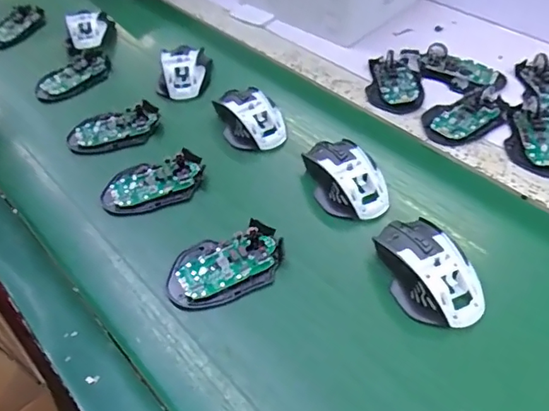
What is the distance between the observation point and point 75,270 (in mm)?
504

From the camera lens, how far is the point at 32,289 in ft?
1.597

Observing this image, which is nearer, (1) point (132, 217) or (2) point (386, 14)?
(1) point (132, 217)

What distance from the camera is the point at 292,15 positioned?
77.9cm

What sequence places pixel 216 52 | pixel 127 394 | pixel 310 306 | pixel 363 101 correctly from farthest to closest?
pixel 216 52
pixel 363 101
pixel 310 306
pixel 127 394

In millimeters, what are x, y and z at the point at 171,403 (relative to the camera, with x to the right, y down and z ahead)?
(-84, 162, 405)

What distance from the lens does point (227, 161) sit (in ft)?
1.939

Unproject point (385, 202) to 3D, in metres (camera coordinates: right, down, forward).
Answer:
(0.117, -0.003, 0.524)

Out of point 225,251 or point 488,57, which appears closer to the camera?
point 225,251

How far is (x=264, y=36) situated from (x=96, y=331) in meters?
0.524

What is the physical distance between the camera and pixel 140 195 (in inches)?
21.83

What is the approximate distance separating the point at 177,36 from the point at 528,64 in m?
0.543

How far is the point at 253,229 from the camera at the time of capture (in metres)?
0.494

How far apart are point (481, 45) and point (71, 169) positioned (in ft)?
1.955

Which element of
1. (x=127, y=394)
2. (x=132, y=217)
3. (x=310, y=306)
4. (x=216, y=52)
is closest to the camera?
(x=127, y=394)

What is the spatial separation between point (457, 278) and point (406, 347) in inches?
2.95

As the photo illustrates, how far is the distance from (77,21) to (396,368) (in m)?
0.669

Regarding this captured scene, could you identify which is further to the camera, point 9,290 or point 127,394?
point 9,290

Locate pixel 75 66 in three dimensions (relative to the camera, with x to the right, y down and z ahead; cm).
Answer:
(-29.5, -20.6, 73.8)

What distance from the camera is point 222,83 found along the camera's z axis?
69.5 cm

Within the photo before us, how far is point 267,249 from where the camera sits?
0.489m

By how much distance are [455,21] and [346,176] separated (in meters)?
0.421

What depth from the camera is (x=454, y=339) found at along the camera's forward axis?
1.389 ft
